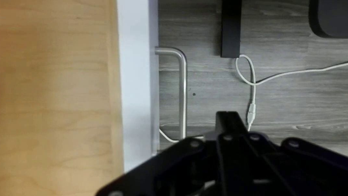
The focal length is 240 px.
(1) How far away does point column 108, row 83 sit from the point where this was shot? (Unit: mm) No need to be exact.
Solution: Around 242 mm.
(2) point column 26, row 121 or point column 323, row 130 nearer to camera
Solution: Point column 26, row 121.
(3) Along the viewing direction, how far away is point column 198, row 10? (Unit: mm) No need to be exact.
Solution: Around 895 mm.
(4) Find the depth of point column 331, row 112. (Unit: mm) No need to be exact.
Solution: Around 985 mm.
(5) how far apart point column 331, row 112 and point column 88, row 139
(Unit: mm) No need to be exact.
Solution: Around 1058 mm.
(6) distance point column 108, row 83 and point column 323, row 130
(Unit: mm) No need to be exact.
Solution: Around 1047 mm.
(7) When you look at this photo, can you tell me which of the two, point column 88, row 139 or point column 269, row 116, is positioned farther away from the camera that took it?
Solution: Point column 269, row 116.
